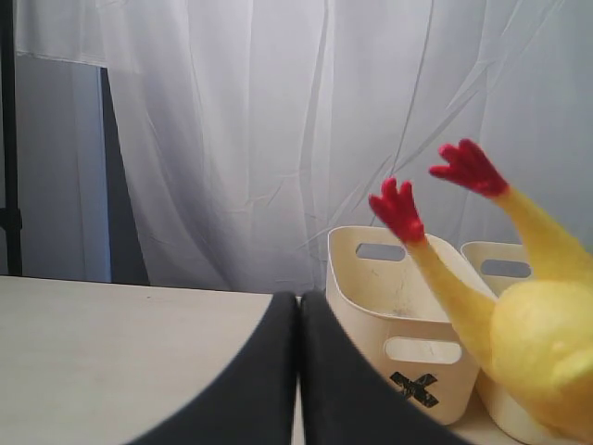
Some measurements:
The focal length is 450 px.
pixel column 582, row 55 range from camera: 74 cm
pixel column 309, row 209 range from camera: 86 cm
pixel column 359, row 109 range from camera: 78 cm
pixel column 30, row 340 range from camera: 59 cm
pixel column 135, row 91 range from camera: 86 cm
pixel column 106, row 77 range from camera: 91 cm
